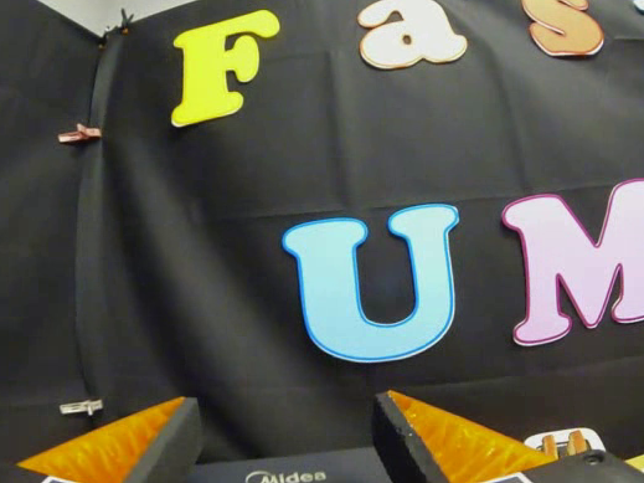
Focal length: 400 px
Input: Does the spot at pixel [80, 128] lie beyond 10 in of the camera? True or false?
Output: true
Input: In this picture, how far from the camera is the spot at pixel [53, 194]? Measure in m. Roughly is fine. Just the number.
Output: 0.76
